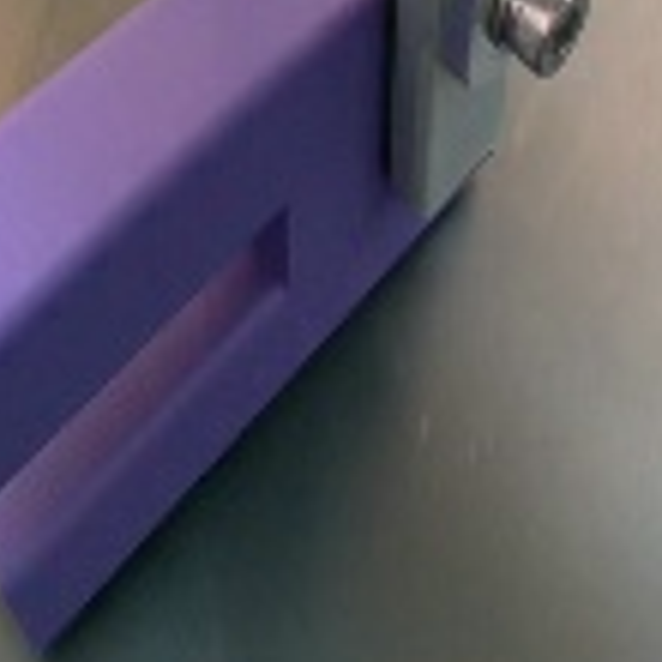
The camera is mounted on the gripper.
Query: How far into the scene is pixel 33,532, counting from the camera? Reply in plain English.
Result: Pixel 33,532 sits 5.4 inches from the camera.
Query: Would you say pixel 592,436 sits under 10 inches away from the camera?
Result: yes
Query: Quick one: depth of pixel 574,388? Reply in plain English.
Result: The distance from the camera to pixel 574,388 comes out to 6.1 inches.
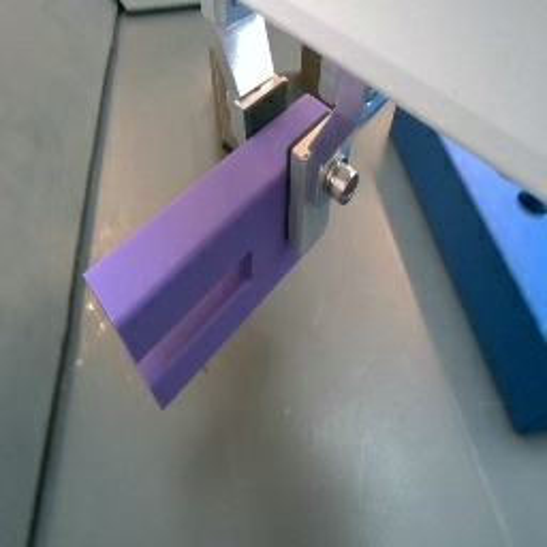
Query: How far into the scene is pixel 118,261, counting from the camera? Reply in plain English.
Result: Pixel 118,261 sits 4.4 inches from the camera.
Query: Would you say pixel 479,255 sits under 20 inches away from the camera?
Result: yes
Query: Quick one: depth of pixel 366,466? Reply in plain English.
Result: The distance from the camera to pixel 366,466 comes out to 7.6 inches.
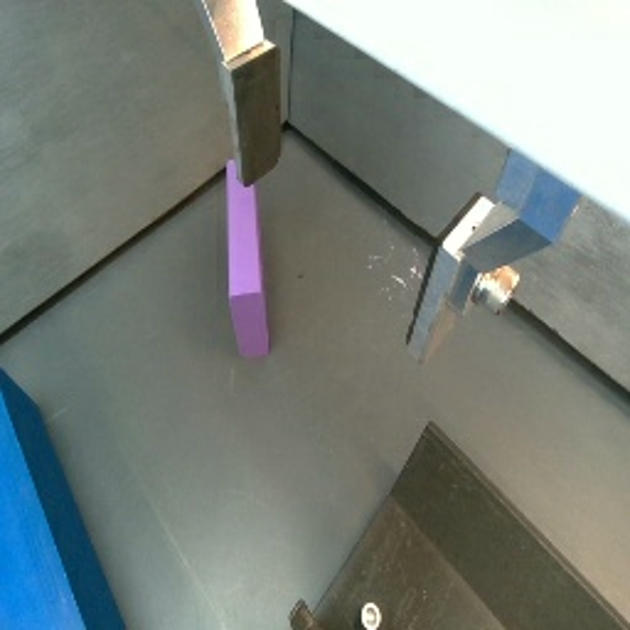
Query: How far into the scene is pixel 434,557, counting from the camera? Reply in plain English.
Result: Pixel 434,557 sits 8.1 inches from the camera.
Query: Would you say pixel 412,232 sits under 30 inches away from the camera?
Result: yes
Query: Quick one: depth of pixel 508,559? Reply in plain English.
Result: The distance from the camera to pixel 508,559 comes out to 7.4 inches.
